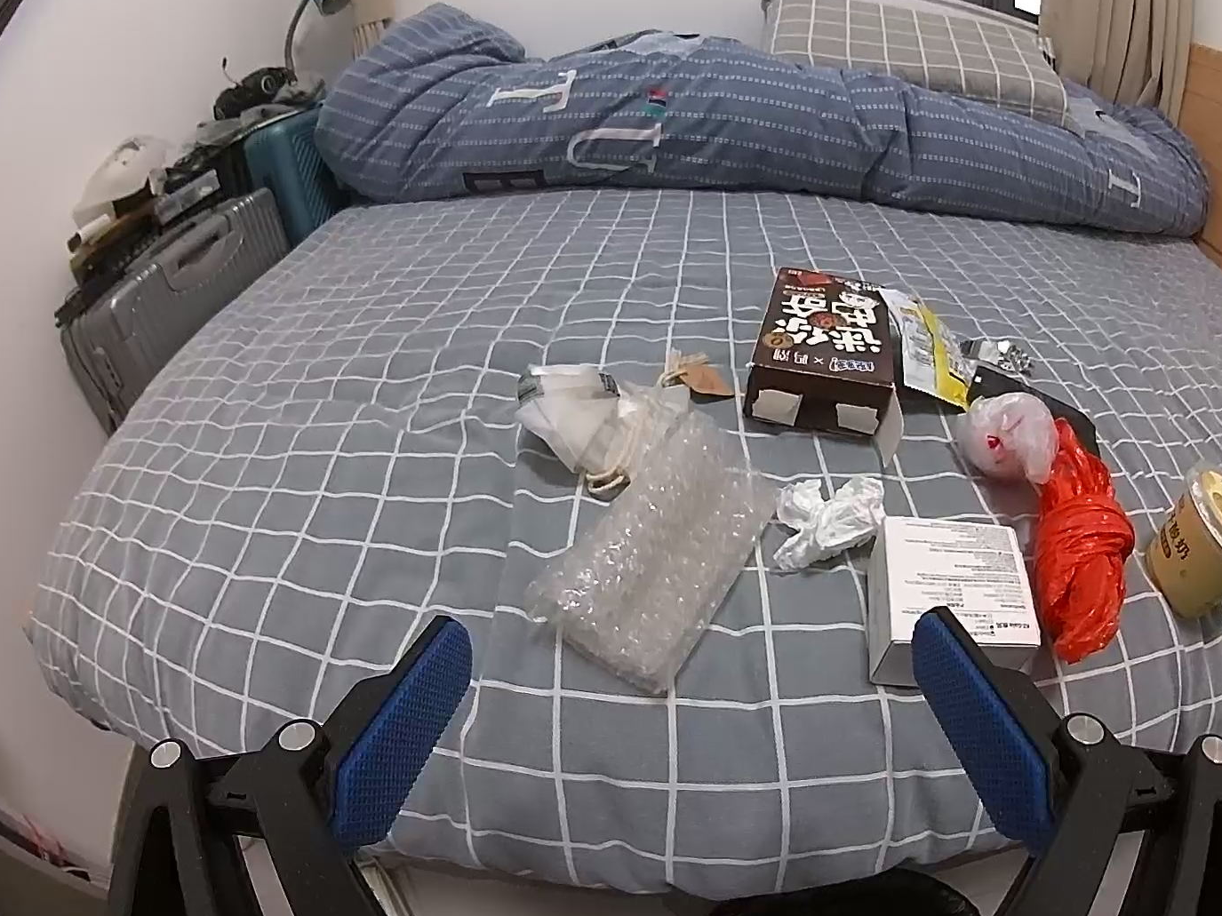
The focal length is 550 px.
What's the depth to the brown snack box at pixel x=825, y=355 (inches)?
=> 13.3 in
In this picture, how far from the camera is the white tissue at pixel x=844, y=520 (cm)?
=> 26.5 cm
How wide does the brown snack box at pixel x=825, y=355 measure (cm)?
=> 9.2 cm
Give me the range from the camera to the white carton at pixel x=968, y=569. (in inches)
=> 8.7 in
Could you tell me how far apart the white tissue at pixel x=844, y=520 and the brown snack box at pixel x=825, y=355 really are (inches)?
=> 4.9 in
